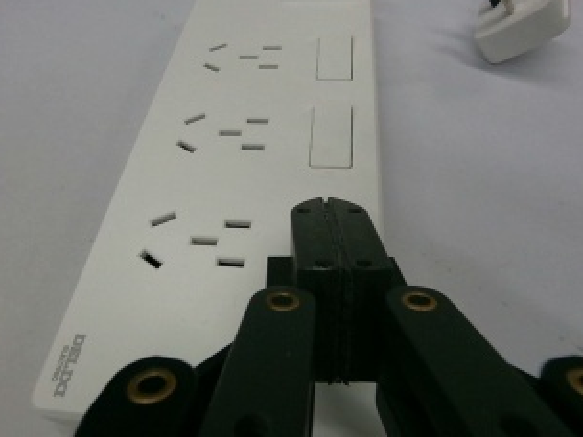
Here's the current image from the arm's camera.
> Suppose the picture is mirrored top-to-bottom. Is the plug then to the left or right of the power strip?
right
> Which side of the plug is the inner side, facing the power strip, in the image, left or right?
left
